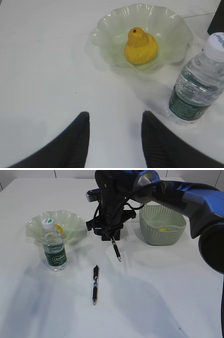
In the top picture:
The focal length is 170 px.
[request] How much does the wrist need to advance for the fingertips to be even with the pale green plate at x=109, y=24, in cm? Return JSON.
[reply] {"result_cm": 35.4}
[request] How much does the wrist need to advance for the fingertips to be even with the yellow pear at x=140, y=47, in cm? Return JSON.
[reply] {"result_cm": 25.6}
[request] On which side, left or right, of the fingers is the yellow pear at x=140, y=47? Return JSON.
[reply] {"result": "right"}
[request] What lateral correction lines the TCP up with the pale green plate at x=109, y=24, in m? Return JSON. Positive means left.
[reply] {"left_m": 0.012}
